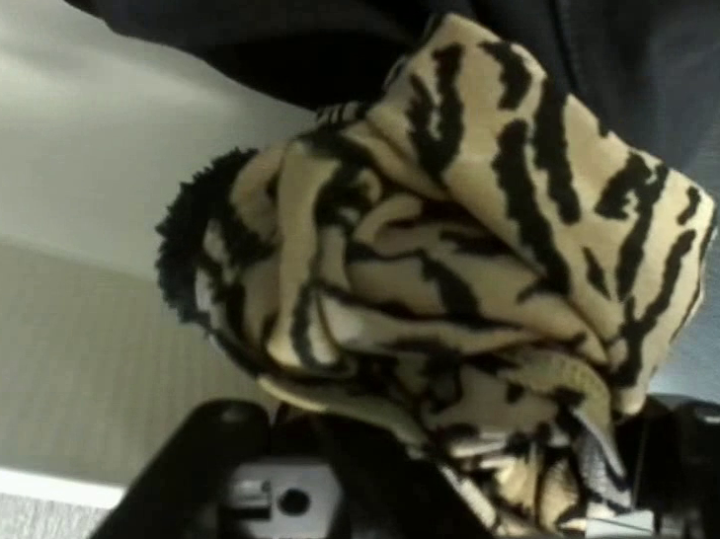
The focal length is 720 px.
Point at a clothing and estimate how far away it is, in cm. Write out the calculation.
Pixel: (435, 262)
Endpoints: (273, 145), (651, 375)
Span in the image = sqrt((651 - 273)^2 + (375 - 145)^2) = 442 px
Physical span ≈ 7.1 cm
Distance = focal length * physical span / span in the image = 720 * 7.1 / 442 = 11.6 cm
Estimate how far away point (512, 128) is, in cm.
11.1
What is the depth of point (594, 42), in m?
0.15
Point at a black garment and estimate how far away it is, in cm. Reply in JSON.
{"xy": [659, 8], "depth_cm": 14.6}
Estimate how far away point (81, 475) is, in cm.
22.9
